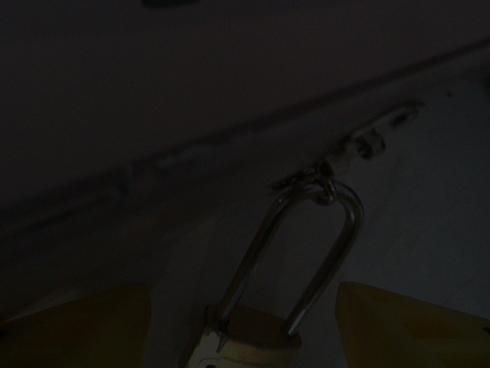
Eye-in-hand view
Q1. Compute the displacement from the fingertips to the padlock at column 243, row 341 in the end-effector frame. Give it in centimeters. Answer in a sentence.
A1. Relative to the gripper's fingertips, the padlock at column 243, row 341 is positioned 0.0 centimeters right, 0.0 centimeters down and 1.4 centimeters back.

